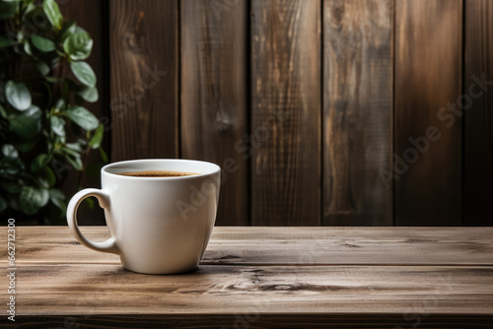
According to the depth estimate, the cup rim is 73.6 cm from the camera.
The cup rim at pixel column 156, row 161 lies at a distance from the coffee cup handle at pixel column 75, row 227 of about 9.7 cm.
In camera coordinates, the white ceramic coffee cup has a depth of 66.3 cm.
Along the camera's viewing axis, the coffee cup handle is 67.5 cm out.
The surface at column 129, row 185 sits 66.4 cm from the camera.
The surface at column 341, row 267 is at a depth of 69.4 cm.
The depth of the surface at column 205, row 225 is 68.6 cm.
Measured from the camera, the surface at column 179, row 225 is 66.9 cm away.
